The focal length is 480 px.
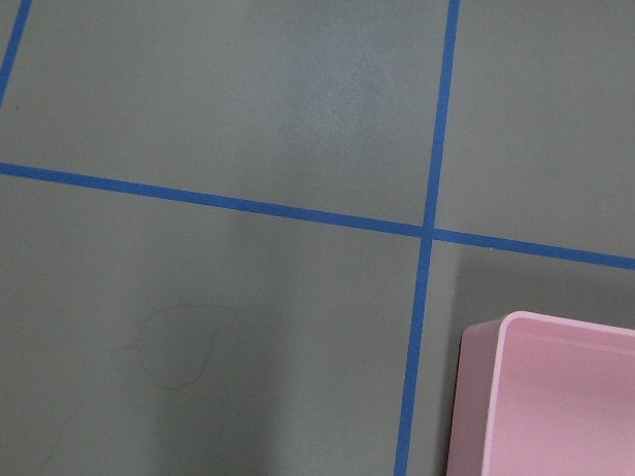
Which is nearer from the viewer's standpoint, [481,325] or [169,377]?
[481,325]

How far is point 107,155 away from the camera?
0.425 meters

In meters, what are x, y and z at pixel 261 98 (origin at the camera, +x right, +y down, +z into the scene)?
(-0.052, -0.128, 0.437)

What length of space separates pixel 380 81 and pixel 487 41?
0.110 meters

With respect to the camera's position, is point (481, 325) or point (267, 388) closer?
point (481, 325)

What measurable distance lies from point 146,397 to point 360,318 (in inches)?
7.41

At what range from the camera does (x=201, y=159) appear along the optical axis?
0.426 m

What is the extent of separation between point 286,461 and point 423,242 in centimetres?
21.5

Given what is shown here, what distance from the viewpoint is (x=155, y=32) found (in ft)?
1.461

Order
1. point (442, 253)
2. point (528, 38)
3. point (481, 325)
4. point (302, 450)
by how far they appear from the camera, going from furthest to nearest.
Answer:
point (528, 38), point (442, 253), point (302, 450), point (481, 325)

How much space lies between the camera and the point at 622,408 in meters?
0.398

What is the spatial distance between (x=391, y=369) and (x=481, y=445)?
0.107 m

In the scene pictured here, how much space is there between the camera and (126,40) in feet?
1.454

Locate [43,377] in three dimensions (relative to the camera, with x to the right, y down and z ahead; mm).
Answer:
(-227, 116, 393)

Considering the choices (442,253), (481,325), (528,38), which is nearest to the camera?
(481,325)

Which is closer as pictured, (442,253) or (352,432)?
(352,432)

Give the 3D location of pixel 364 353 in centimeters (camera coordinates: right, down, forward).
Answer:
(4.0, 9.8, 40.2)

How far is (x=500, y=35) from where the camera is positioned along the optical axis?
0.454 metres

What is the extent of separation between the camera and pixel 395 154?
432mm

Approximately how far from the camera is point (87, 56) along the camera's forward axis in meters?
0.440

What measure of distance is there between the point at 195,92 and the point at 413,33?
8.36 inches

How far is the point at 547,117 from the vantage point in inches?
17.35

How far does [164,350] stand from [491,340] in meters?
0.258
